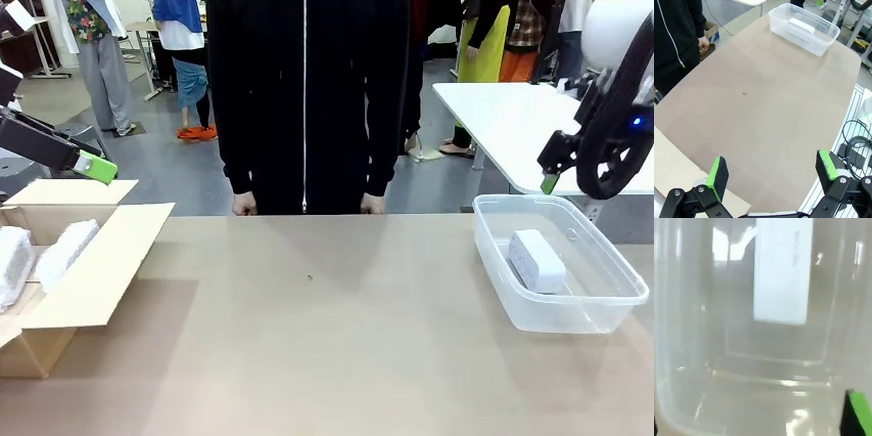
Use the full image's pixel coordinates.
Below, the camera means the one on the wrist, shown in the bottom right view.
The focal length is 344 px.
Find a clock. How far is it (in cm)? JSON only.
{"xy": [785, 247], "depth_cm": 28.0}
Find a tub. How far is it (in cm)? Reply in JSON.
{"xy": [675, 304], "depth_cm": 30.3}
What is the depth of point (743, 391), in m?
0.393
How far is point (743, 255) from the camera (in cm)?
36.0
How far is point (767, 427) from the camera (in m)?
0.320
